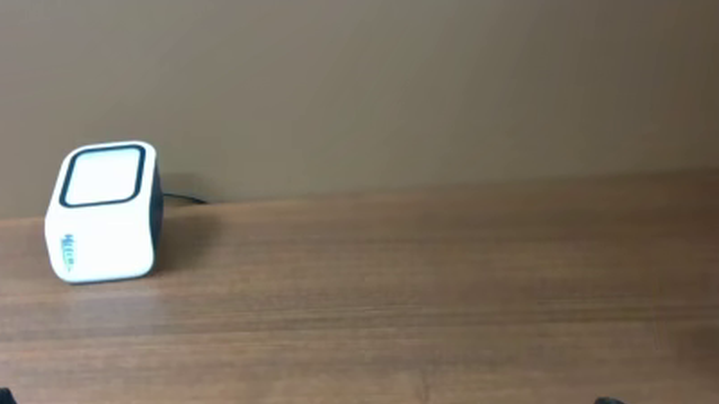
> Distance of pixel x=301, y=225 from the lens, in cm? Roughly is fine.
58 centimetres.
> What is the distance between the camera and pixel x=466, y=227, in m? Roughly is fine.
0.57 metres.
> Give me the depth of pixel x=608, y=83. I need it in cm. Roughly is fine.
62 centimetres.
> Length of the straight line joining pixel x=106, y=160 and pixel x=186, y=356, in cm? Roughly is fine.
23 centimetres.
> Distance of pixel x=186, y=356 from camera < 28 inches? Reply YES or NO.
YES.
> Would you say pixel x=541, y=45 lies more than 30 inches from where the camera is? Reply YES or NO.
NO.
